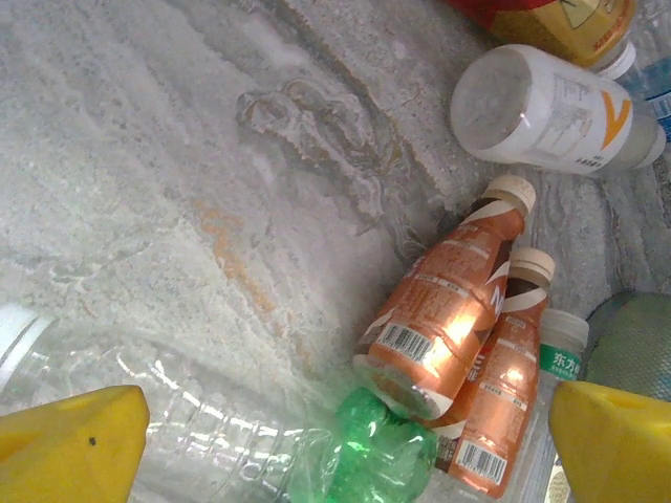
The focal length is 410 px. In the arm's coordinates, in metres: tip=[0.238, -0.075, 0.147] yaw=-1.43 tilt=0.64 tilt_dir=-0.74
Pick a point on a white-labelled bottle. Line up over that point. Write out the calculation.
White-labelled bottle: pixel (564, 332)
Where the gripper would land: (214, 307)
Offset right in the image ≈ 0.242 m
Offset up in the image ≈ -0.037 m
Image right, in the arm's axes = (cos(yaw), sin(yaw)) = (cos(-1.43), sin(-1.43)) = (0.140, -0.990)
Image up, in the arm's axes = (-sin(yaw), cos(yaw)) = (0.990, 0.140)
Move = offset right · image right + offset up · image up = 0.242 · (0.140, -0.990) + (-0.037) · (0.990, 0.140) = (-0.003, -0.245) m
New position = tip + move = (0.238, -0.075) + (-0.003, -0.245) = (0.235, -0.320) m
Length of the move = √((-0.003)² + (-0.245)²) = 0.245 m
Already lined up (within 0.02 m)? 0.245 ≥ 0.02, so no
